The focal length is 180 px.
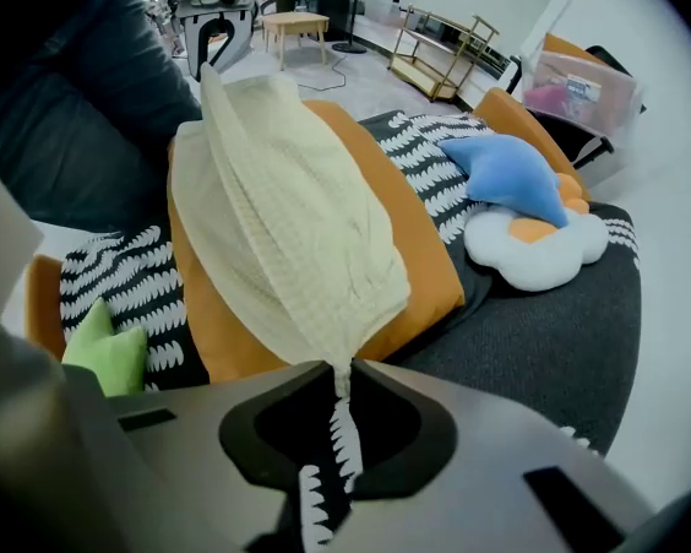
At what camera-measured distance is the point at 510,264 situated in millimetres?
265

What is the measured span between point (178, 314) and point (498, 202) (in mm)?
684

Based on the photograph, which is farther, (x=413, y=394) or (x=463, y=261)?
(x=463, y=261)

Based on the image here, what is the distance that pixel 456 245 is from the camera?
346mm

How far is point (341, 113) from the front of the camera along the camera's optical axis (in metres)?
0.29

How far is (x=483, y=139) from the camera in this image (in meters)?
0.31

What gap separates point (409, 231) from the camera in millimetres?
254

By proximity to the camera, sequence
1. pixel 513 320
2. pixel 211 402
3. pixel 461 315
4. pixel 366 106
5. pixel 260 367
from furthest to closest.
pixel 366 106 → pixel 461 315 → pixel 513 320 → pixel 260 367 → pixel 211 402

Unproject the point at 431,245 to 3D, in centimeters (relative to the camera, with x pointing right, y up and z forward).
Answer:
(13.0, 4.6, 25.9)

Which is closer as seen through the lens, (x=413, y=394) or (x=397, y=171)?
(x=413, y=394)

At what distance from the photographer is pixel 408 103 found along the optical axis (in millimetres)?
1071

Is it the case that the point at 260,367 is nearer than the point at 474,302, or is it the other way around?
the point at 260,367

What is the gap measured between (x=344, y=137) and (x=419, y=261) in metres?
0.24

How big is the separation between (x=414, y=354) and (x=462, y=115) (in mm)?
889

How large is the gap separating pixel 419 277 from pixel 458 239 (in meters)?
0.19

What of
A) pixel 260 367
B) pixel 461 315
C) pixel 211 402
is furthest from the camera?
pixel 461 315

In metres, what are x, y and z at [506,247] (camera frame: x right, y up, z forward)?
(0.309, 0.054, 0.285)

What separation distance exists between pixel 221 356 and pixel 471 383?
27.7cm

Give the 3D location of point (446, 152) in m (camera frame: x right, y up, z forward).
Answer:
(0.271, 0.330, 0.399)

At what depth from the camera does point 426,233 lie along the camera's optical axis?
0.854ft

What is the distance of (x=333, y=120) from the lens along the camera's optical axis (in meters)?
0.28

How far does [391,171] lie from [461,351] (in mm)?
292

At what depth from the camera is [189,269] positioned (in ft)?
0.58
